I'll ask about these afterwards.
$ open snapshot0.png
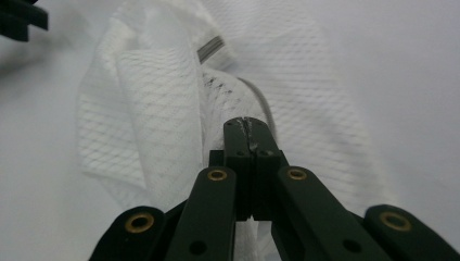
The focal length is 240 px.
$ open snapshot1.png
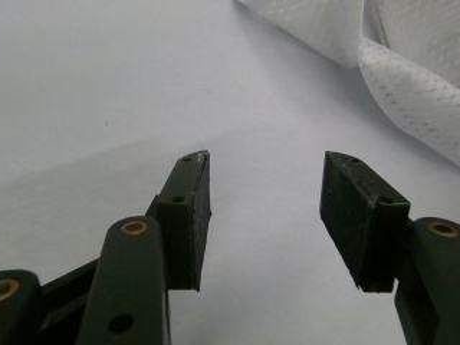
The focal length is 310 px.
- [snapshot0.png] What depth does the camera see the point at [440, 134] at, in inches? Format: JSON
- {"value_in": 5}
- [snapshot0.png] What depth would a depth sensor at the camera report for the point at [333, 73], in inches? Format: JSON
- {"value_in": 7}
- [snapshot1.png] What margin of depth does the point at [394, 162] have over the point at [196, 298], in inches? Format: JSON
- {"value_in": 3}
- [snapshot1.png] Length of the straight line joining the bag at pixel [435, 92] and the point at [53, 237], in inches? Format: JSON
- {"value_in": 9}
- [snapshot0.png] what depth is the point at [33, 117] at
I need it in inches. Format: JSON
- {"value_in": 11}
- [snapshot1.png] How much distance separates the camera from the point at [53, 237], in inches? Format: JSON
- {"value_in": 5}
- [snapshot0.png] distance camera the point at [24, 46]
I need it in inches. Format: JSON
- {"value_in": 14}
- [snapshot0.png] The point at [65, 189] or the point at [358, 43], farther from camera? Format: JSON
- {"value": "point at [65, 189]"}
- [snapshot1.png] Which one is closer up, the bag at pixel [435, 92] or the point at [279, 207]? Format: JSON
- {"value": "point at [279, 207]"}
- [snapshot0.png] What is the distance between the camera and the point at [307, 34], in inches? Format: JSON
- {"value_in": 8}
